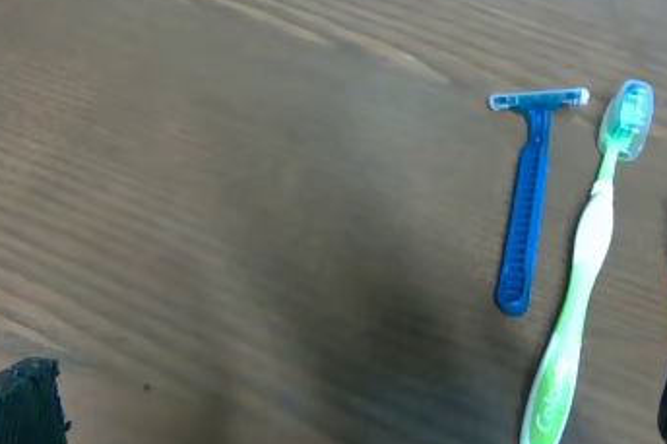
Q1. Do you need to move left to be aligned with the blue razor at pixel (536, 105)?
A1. Nope

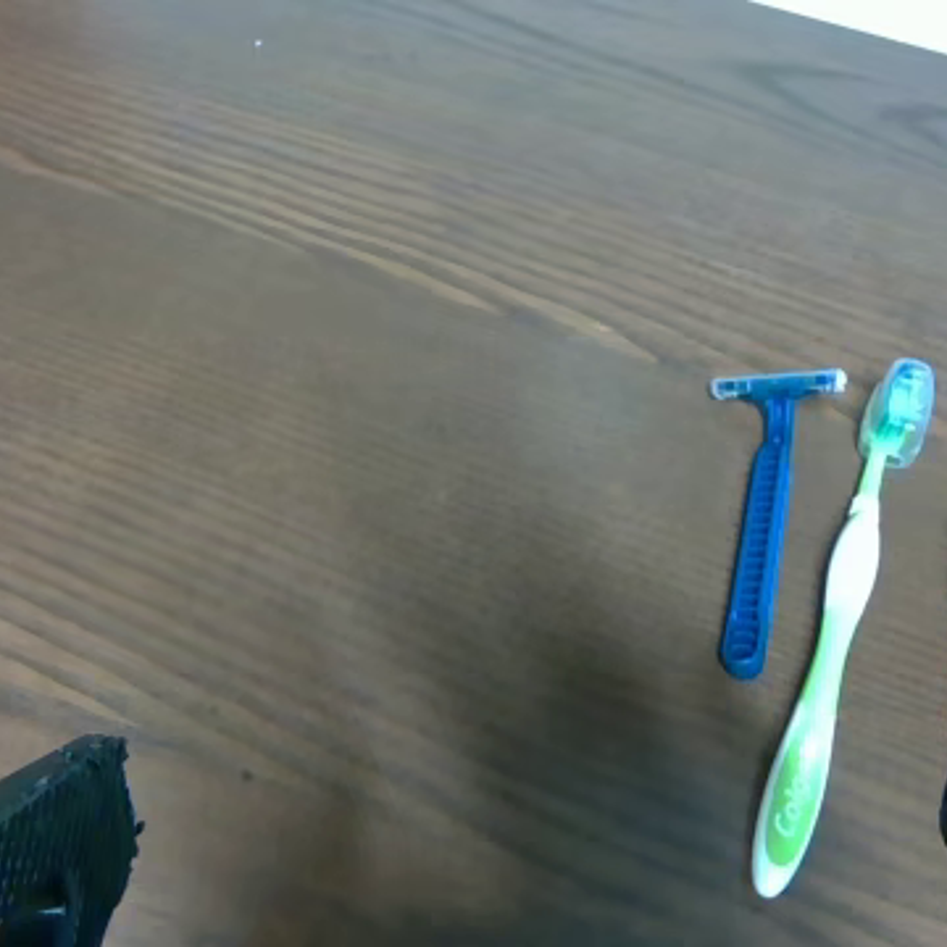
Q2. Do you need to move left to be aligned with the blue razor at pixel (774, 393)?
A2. Nope

